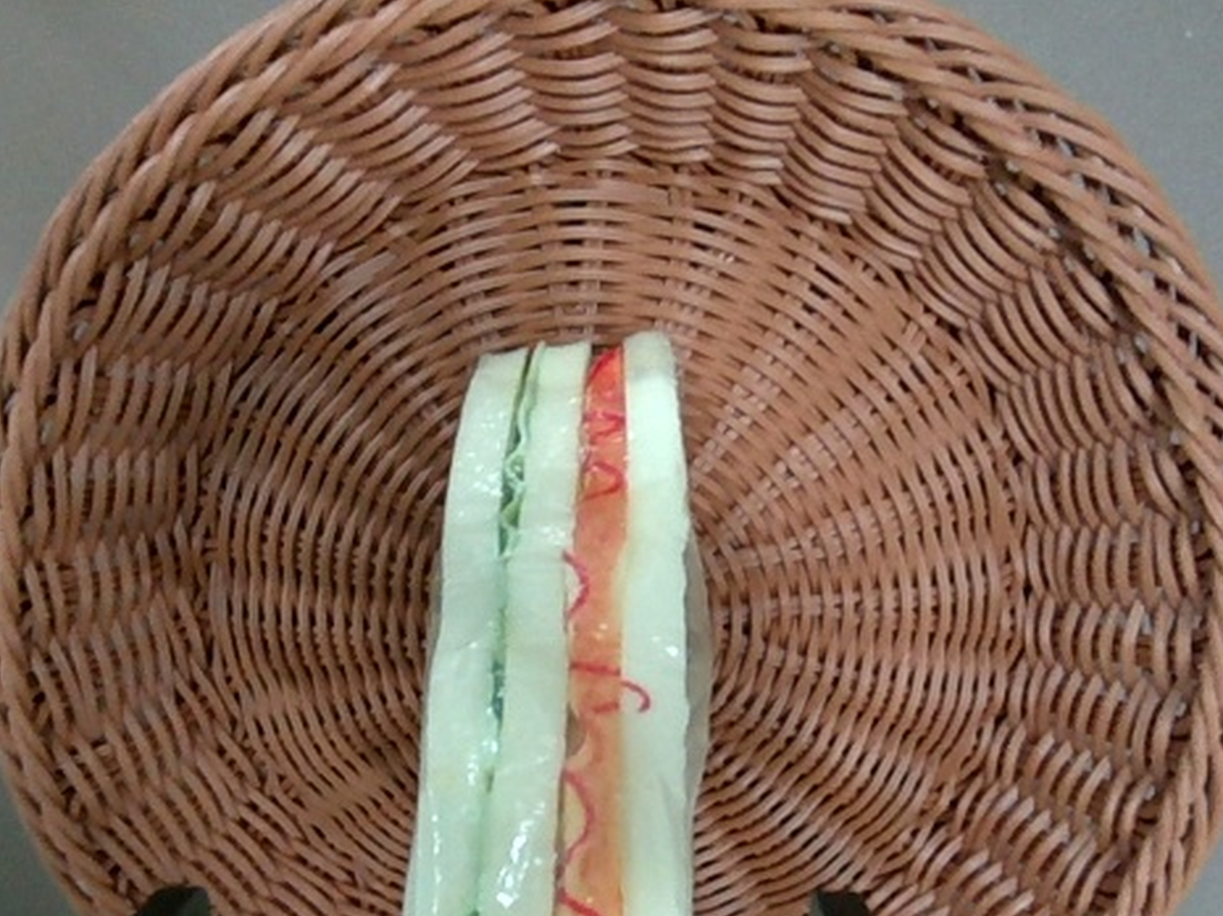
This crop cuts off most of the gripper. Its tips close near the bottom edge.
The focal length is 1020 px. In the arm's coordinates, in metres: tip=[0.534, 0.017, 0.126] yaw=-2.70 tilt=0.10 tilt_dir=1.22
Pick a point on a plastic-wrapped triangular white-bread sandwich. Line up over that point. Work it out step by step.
Plastic-wrapped triangular white-bread sandwich: at (548, 727)
Going straight down, the gripper lands at: (526, 873)
Error right in the picture ≈ 0.002 m
Error up in the picture ≈ 0.019 m
Picture right, in the arm's axes = (cos(yaw), sin(yaw)) = (cos(-2.70), sin(-2.70)) = (-0.904, -0.427)
Picture up, in the arm's axes = (-sin(yaw), cos(yaw)) = (0.427, -0.904)
Move = error right * picture right + error up * picture up = 0.002 * (-0.904, -0.427) + 0.019 * (0.427, -0.904) = (0.006, -0.018) m
New position = tip + move = (0.534, 0.017) + (0.006, -0.018) = (0.540, -0.001) m
Distance to move = sqrt(0.006^2 + (-0.018)^2) = 0.019 m
Lined up before the move (within 0.02 m)? 0.019 < 0.02, so yes
